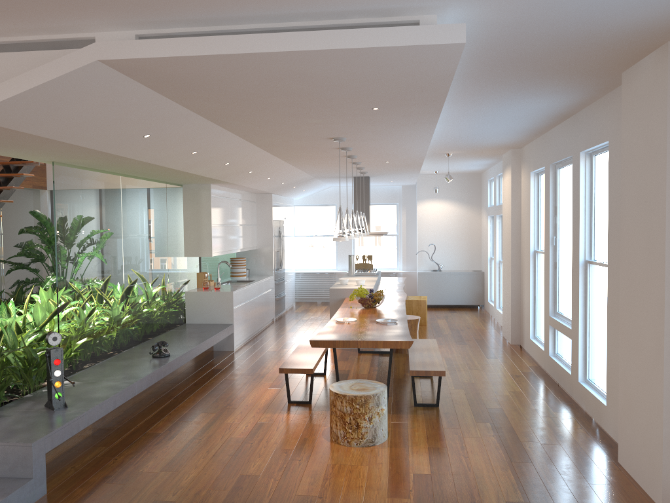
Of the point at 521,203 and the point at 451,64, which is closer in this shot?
the point at 451,64

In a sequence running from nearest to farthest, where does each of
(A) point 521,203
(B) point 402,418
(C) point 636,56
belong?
(C) point 636,56 < (B) point 402,418 < (A) point 521,203

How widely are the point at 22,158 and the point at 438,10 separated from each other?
11.9 ft

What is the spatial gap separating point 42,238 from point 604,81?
21.7 feet

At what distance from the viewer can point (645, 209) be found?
11.8ft

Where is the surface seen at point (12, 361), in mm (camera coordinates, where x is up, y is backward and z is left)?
(-921, -4845, 2696)

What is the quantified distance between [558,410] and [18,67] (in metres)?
4.89

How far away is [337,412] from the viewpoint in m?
4.47

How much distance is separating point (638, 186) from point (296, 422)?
10.5ft

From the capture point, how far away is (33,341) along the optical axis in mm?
5208

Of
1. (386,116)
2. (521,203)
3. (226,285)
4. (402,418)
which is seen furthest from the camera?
(226,285)

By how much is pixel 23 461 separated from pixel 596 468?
12.3 ft

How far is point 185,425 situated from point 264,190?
5.22 m

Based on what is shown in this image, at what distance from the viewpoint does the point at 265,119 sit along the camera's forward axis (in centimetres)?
455

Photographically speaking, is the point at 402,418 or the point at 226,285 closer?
the point at 402,418

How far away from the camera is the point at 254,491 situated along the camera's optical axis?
12.1 ft

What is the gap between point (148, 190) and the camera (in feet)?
22.4

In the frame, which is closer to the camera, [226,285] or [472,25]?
[472,25]

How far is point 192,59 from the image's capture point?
9.49 ft

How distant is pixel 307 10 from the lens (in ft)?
9.02

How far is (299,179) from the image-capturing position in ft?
31.9

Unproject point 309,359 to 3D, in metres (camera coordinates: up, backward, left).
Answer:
(-1.05, -5.65, 0.25)

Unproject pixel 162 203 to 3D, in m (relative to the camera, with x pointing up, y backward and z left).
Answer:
(0.60, -7.23, 2.15)
